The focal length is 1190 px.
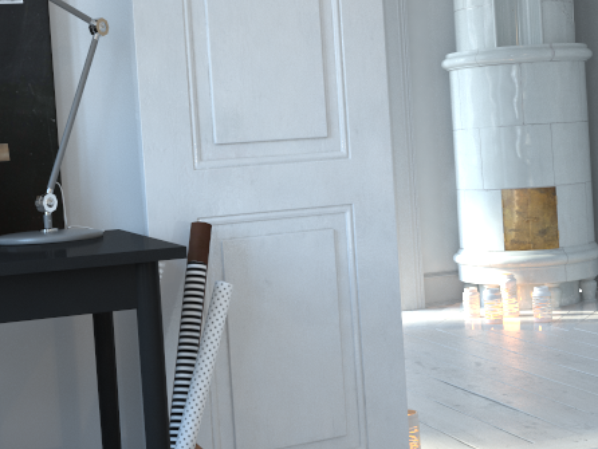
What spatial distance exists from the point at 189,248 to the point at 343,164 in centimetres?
48

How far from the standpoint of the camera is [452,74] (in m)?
6.21

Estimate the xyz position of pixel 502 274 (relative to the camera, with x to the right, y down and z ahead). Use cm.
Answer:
(103, 25, 604)

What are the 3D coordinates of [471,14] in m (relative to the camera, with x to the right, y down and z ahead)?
(0.89, -1.08, 6.09)

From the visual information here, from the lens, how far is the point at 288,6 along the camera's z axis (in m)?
2.85

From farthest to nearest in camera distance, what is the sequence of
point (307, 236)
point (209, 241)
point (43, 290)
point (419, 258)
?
point (419, 258) > point (307, 236) > point (209, 241) > point (43, 290)

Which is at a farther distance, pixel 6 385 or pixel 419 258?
pixel 419 258

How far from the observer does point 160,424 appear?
215 cm

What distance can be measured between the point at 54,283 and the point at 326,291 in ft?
3.18

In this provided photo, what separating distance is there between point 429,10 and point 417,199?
3.38 ft

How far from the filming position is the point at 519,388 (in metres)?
4.29

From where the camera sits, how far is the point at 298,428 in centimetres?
290

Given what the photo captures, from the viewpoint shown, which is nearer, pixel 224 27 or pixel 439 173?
pixel 224 27

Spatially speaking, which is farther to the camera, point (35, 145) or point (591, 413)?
point (591, 413)

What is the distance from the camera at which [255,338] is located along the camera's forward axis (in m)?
2.84

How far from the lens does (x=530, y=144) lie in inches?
235

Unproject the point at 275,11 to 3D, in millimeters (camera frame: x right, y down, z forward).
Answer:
(-56, -511, 2835)

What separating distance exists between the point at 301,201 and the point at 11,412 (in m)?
0.84

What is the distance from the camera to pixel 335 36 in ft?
9.58

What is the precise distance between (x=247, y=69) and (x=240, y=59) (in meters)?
0.03

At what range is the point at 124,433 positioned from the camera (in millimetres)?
2883

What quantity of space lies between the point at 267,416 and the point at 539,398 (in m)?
1.54

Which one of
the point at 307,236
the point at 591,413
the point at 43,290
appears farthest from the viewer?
the point at 591,413
